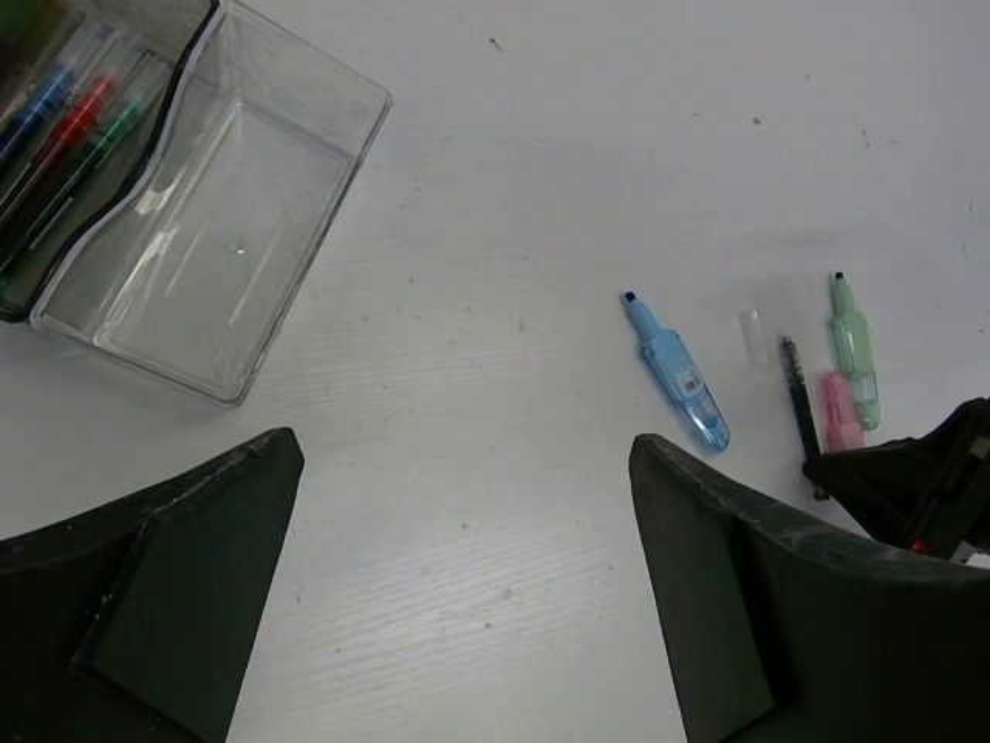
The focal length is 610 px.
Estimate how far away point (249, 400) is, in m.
0.302
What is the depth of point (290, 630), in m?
0.295
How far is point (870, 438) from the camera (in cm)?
44.2
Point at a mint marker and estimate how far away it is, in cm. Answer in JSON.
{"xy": [851, 332], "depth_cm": 43.3}
